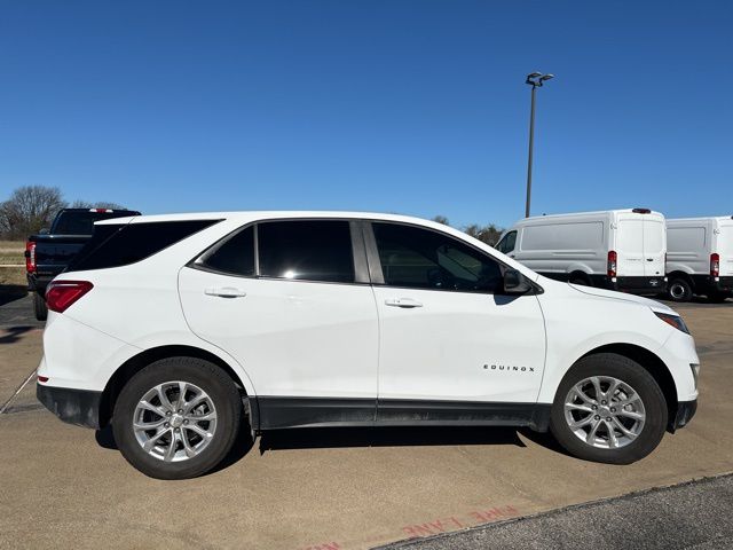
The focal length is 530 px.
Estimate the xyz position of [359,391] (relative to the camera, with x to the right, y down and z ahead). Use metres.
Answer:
(-0.05, 0.76, 3.44)

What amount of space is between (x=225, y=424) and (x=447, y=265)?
1.81 metres

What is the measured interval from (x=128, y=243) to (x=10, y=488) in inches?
65.5

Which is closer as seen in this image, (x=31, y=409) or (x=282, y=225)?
(x=282, y=225)

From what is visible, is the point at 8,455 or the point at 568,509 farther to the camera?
the point at 8,455

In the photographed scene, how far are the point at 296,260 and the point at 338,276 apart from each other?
0.30m

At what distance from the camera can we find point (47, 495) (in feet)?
10.4

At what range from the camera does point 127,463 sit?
11.9 feet

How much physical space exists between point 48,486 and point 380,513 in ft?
6.85

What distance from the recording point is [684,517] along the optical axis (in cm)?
300

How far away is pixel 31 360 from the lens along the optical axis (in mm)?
6438

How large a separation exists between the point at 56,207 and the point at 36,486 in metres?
75.5

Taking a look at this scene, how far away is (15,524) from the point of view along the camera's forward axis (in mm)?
2846

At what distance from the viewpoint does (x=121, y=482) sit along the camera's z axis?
3346 mm

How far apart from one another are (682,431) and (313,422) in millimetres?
3145

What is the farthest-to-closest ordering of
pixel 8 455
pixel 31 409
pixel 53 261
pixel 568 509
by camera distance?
pixel 53 261, pixel 31 409, pixel 8 455, pixel 568 509

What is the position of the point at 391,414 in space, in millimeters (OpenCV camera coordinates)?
(162, 918, 3473)

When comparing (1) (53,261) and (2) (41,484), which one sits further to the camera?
(1) (53,261)

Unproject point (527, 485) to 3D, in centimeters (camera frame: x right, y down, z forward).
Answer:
(104, 135, 339)

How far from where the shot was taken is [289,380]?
3398mm

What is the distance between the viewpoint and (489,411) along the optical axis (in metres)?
3.56

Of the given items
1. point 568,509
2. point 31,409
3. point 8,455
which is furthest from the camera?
point 31,409

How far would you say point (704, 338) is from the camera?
8844mm
